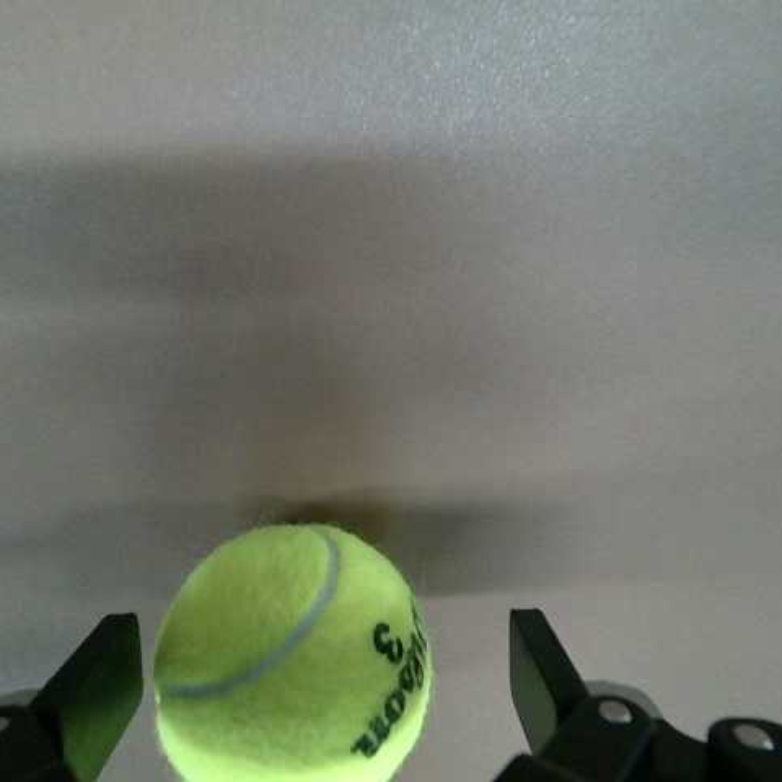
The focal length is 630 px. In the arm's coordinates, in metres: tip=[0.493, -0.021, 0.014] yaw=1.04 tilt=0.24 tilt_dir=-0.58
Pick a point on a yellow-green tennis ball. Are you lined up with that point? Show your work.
Yellow-green tennis ball: at (292, 663)
Going straight down, the gripper lands at: (325, 623)
Error right in the image ≈ -0.005 m
Error up in the image ≈ 0.014 m, ignoring height (the point only appears below the landing spot because of the viewpoint)
Image right, in the arm's axes = (cos(yaw), sin(yaw)) = (cos(1.04), sin(1.04)) = (0.506, 0.862)
Image up, in the arm's axes = (-sin(yaw), cos(yaw)) = (-0.862, 0.506)
Move = error right × image right + error up × image up = -0.005 × (0.506, 0.862) + 0.014 × (-0.862, 0.506) = (-0.015, 0.003) m
Goal = tip + move = (0.493, -0.021) + (-0.015, 0.003) = (0.478, -0.018) m
Length of the move = √((-0.015)² + 0.003²) = 0.015 m
Lined up (within 0.02 m)? 0.015 < 0.02, so yes
